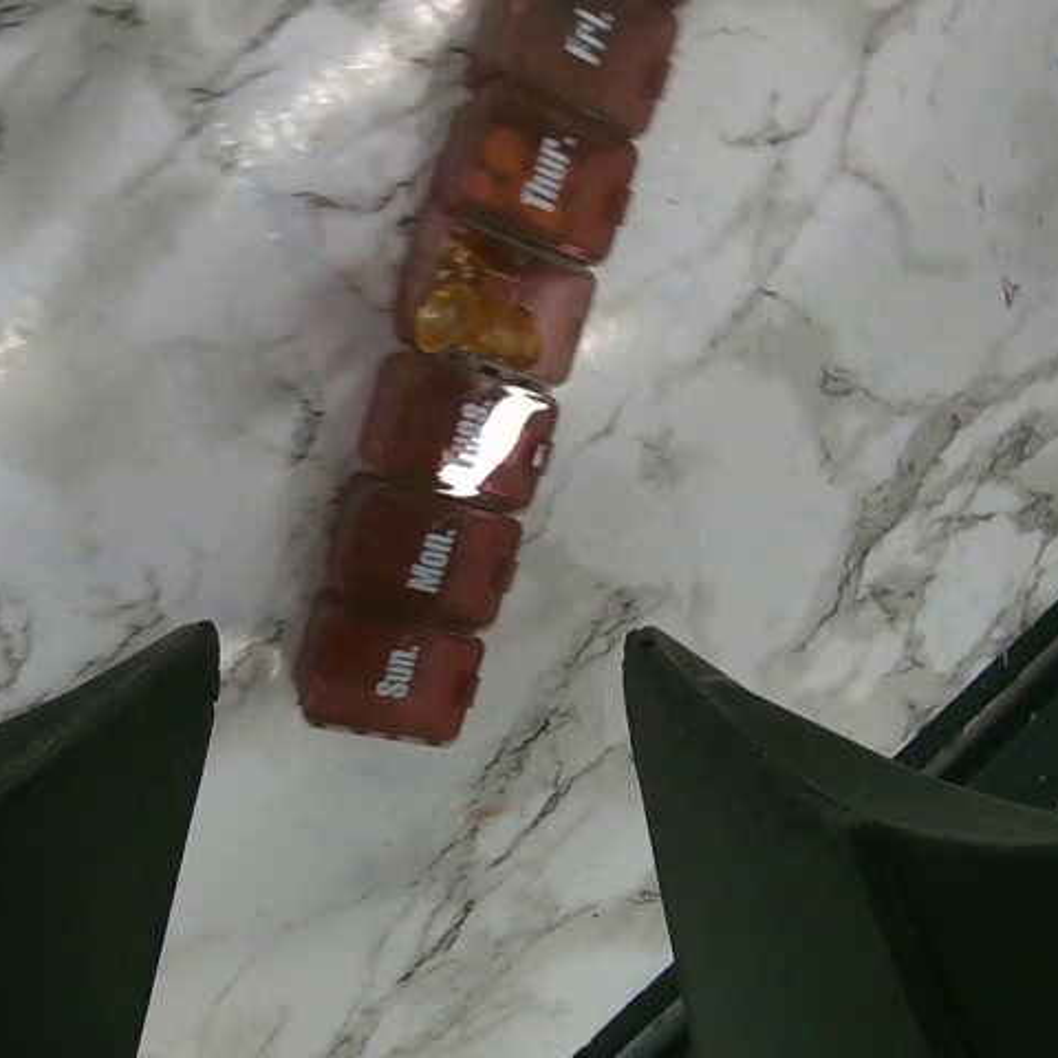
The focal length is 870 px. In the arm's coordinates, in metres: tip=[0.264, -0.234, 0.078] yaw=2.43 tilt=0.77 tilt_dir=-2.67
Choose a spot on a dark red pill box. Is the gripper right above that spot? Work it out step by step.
Dark red pill box: at (373, 673)
Going straight down, the gripper lands at: (361, 595)
Offset right in the image ≈ 0.003 m
Offset up in the image ≈ -0.019 m
Image right, in the arm's axes = (cos(yaw), sin(yaw)) = (cos(2.43), sin(2.43)) = (-0.757, 0.653)
Image up, in the arm's axes = (-sin(yaw), cos(yaw)) = (-0.653, -0.757)
Move = offset right × image right + offset up × image up = 0.003 × (-0.757, 0.653) + (-0.019) × (-0.653, -0.757) = (0.010, 0.016) m
Goal = tip + move = (0.264, -0.234) + (0.010, 0.016) = (0.274, -0.218) m
Distance to move = √(0.010² + 0.016²) = 0.019 m
Lined up (within 0.02 m)? 0.019 < 0.02, so yes
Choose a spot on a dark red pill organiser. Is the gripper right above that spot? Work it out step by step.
Dark red pill organiser: at (530, 188)
Going straight down, the gripper lands at: (361, 595)
Offset right in the image ≈ 0.037 m
Offset up in the image ≈ 0.085 m
Image right, in the arm's axes = (cos(yaw), sin(yaw)) = (cos(2.43), sin(2.43)) = (-0.757, 0.653)
Image up, in the arm's axes = (-sin(yaw), cos(yaw)) = (-0.653, -0.757)
Move = offset right × image right + offset up × image up = 0.037 × (-0.757, 0.653) + 0.085 × (-0.653, -0.757) = (-0.084, -0.040) m
Goal = tip + move = (0.264, -0.234) + (-0.084, -0.040) = (0.180, -0.274) m
Distance to move = √((-0.084)² + (-0.040)²) = 0.093 m
Lined up (within 0.02 m)? 0.093 ≥ 0.02, so no
